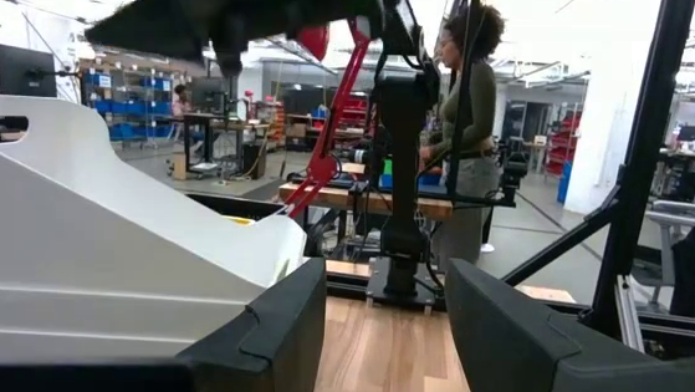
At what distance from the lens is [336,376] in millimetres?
529

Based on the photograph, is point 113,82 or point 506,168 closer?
point 506,168

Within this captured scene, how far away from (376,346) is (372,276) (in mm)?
205

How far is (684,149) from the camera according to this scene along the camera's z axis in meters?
4.800

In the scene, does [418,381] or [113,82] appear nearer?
[418,381]

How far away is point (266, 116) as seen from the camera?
5270 millimetres

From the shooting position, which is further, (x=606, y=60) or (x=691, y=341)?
(x=606, y=60)

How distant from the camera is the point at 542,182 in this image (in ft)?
17.924

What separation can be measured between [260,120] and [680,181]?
5.254 meters

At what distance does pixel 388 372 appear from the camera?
0.544 meters

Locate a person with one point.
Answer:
[468,120]

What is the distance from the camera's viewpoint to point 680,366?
39 mm

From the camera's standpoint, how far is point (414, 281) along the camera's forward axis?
745 millimetres

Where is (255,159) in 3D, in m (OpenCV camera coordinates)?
(-1.205, -0.471, 5.329)

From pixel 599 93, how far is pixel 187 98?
4.811 metres

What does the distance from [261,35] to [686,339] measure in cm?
81.3

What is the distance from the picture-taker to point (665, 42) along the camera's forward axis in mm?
588

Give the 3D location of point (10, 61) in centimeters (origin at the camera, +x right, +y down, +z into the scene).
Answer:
(-288.5, -114.9, 350.9)
